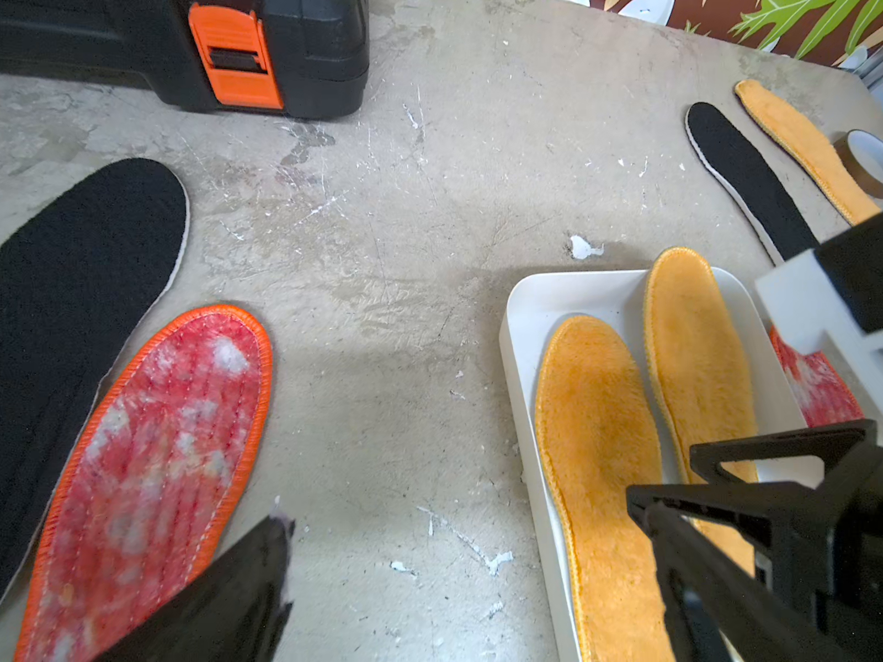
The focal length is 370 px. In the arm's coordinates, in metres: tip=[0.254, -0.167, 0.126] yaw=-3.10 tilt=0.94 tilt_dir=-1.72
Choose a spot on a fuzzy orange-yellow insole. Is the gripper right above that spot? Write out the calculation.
Fuzzy orange-yellow insole: at (596, 433)
Spot straight below the gripper: (422, 523)
Offset right in the picture ≈ 0.100 m
Offset up in the picture ≈ 0.045 m
Picture right, in the arm's axes = (cos(yaw), sin(yaw)) = (cos(-3.10), sin(-3.10)) = (-0.999, -0.042)
Picture up, in the arm's axes = (-sin(yaw), cos(yaw)) = (0.042, -0.999)
Move = offset right × picture right + offset up × picture up = 0.100 × (-0.999, -0.042) + 0.045 × (0.042, -0.999) = (-0.098, -0.049) m
Target = tip + move = (0.254, -0.167) + (-0.098, -0.049) = (0.156, -0.216) m
Length of the move = √((-0.098)² + (-0.049)²) = 0.110 m
Lined up (within 0.02 m)? 0.110 ≥ 0.02, so no
